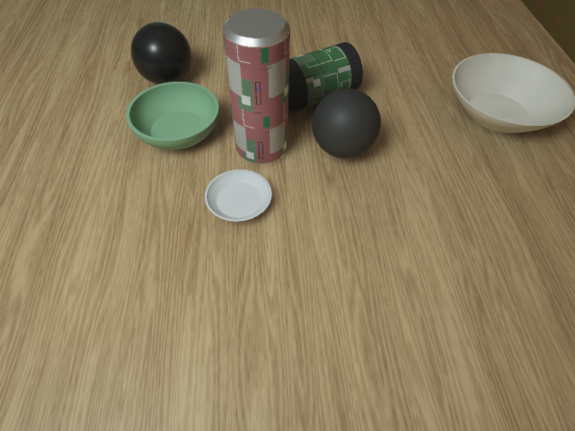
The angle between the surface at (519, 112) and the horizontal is 0°.
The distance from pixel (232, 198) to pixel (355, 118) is 5 inches.
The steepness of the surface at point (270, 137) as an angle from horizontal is 90°.
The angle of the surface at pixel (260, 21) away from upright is 90°.
